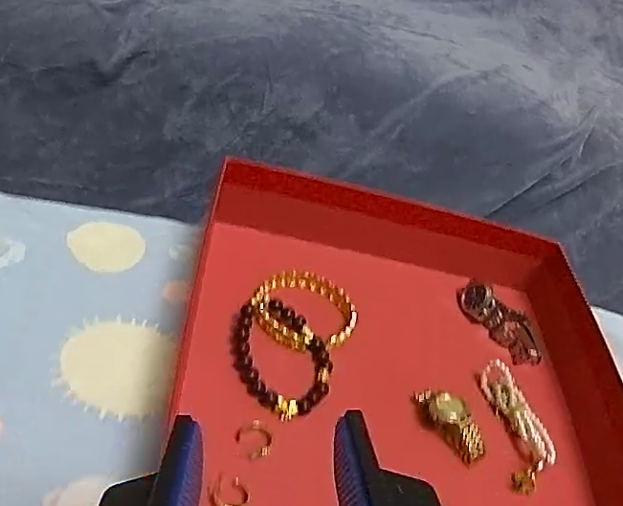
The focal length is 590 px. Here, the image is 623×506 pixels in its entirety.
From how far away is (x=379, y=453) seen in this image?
28.2 centimetres

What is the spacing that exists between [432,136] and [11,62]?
1.945 ft

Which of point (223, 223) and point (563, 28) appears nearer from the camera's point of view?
point (223, 223)

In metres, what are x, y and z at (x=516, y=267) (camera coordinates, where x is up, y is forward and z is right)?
(-0.009, 0.411, 0.148)

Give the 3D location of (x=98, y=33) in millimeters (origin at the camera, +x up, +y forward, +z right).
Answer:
(297, 719, -279)

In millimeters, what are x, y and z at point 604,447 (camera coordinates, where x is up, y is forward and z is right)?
(-107, 296, 169)

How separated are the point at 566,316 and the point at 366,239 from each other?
0.474 feet

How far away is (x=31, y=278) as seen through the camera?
0.30m

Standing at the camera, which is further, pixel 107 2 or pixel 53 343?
pixel 107 2

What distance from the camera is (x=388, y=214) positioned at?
1.261 ft

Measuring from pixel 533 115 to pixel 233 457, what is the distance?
2.469 feet

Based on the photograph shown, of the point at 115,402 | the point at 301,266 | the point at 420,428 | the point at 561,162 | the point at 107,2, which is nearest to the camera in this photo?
the point at 115,402

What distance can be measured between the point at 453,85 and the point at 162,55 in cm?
40.4

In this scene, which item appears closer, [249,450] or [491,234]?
[249,450]

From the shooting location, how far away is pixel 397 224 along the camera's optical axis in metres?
0.39

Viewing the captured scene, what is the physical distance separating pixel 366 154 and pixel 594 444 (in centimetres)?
57.4

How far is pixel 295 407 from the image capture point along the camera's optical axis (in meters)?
0.28

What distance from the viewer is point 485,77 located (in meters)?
0.84

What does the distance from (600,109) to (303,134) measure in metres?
0.53

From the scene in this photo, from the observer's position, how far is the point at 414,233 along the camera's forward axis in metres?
0.39

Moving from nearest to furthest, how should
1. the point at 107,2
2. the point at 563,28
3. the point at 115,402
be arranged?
the point at 115,402 < the point at 107,2 < the point at 563,28

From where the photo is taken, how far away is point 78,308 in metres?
0.30

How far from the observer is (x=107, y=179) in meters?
0.80
